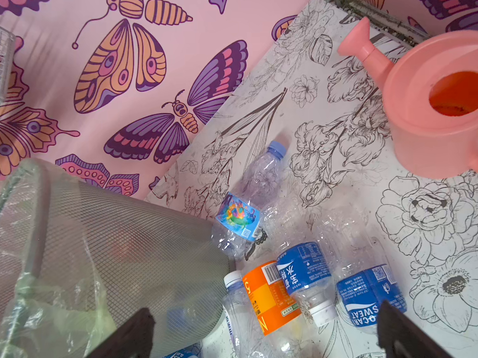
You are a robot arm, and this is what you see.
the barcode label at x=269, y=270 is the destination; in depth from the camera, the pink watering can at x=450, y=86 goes farther
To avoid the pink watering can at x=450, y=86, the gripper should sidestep left.
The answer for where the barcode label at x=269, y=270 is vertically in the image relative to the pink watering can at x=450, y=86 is down.
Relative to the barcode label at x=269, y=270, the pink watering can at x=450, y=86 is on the right in the image.
